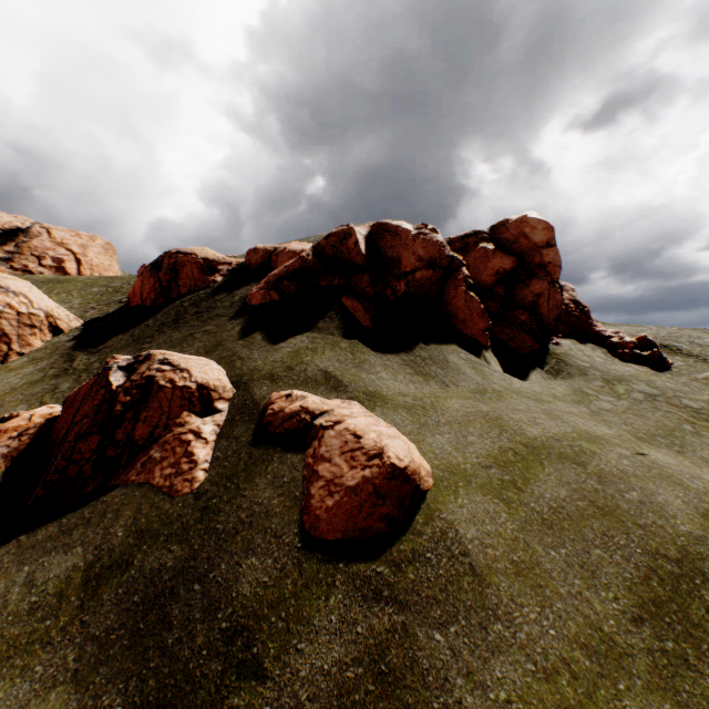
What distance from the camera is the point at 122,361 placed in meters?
11.6

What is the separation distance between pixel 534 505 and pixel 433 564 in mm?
3035

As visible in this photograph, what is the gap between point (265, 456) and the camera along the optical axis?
28.3 ft

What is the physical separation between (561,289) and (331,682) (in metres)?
25.8

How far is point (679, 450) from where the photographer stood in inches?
488

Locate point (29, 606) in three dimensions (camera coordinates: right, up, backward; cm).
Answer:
(-622, -482, -678)

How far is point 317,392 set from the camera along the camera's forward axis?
10.6 m

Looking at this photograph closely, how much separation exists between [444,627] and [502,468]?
4089mm

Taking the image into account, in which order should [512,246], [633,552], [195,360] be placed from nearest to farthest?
1. [633,552]
2. [195,360]
3. [512,246]

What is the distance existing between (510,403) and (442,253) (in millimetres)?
7744

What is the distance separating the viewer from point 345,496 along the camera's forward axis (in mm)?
6957

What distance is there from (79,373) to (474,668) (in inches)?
715

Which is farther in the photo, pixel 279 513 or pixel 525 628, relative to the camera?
pixel 279 513

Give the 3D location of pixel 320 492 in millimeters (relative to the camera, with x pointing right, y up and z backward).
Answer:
(-691, -2822, -7254)

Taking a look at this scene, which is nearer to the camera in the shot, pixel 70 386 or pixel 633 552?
pixel 633 552

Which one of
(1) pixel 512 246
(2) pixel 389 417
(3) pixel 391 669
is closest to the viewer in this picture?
(3) pixel 391 669

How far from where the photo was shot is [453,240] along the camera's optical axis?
25062 mm

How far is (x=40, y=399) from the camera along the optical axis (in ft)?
47.2

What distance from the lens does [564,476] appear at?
28.5 feet

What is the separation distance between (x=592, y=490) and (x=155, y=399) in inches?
457

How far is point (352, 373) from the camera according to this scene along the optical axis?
11.5m

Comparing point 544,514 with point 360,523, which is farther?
point 544,514

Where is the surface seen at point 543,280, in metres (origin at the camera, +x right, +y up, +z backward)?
(11.99, 4.68, -22.50)
